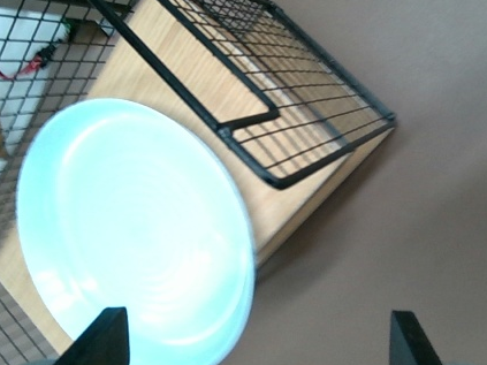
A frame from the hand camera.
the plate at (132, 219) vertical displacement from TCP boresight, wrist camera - 0.5 cm up
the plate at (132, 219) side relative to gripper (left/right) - Left
